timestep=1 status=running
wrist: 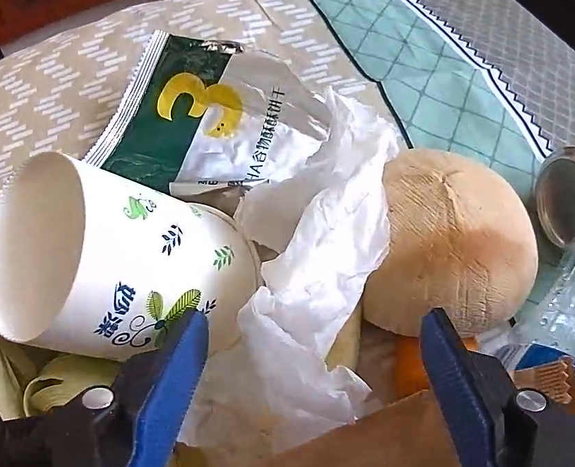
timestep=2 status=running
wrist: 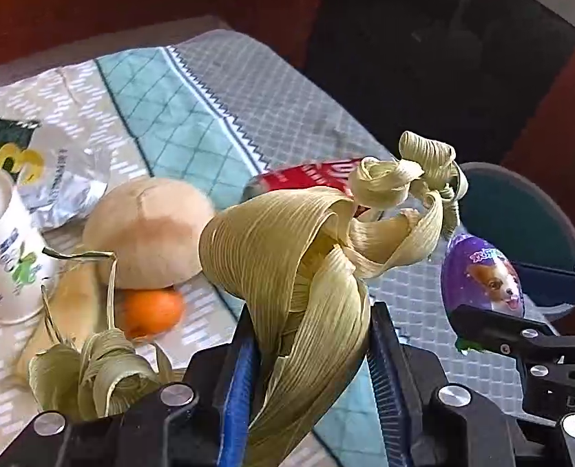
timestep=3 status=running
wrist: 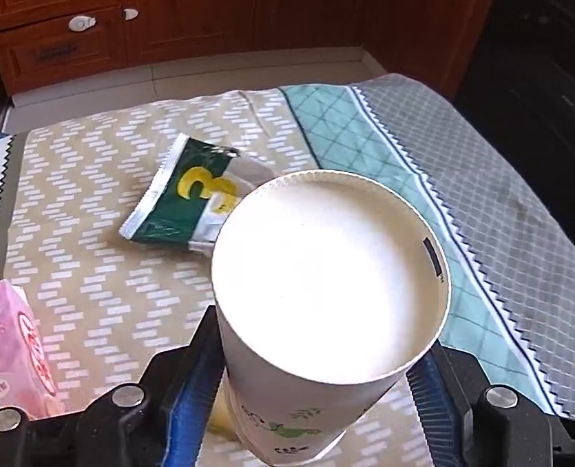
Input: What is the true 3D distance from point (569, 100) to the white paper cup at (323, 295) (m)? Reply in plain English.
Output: Best guess: 0.87 meters.
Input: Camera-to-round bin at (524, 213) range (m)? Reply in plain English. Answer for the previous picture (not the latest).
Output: It's about 0.53 meters away.
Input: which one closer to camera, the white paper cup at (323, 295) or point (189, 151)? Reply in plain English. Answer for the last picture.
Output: The closer one is the white paper cup at (323, 295).
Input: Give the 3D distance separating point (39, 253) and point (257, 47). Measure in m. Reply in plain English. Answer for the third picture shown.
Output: Roughly 1.17 meters in a straight line.
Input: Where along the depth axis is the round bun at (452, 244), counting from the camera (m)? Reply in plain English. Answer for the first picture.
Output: 0.14 meters from the camera.
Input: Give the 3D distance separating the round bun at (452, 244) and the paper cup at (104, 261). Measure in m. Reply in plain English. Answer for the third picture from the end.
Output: Close to 0.11 meters.
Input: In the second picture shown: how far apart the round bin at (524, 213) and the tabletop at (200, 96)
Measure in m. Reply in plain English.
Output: About 0.46 meters apart.
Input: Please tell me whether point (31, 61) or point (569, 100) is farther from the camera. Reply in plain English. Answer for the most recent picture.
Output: My answer is point (31, 61).
